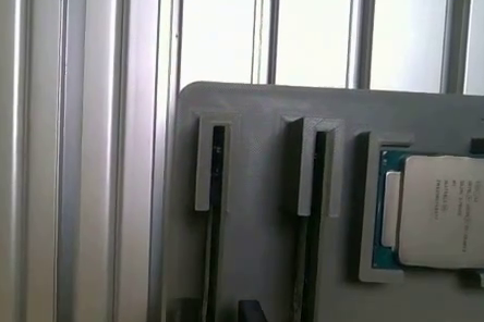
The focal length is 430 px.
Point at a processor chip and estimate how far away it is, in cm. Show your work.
Location: (450, 193)
Opposite edges: (446, 268), (454, 156)
Size in pixels = sqrt((454 - 446)^2 + (268 - 156)^2) = 112 px
Real size: about 4.2 cm
Depth = focal length * real size / size in pixels = 430 * 4.2 / 112 = 16.1 cm
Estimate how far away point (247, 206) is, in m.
0.17
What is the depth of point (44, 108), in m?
0.18
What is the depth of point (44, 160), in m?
0.18
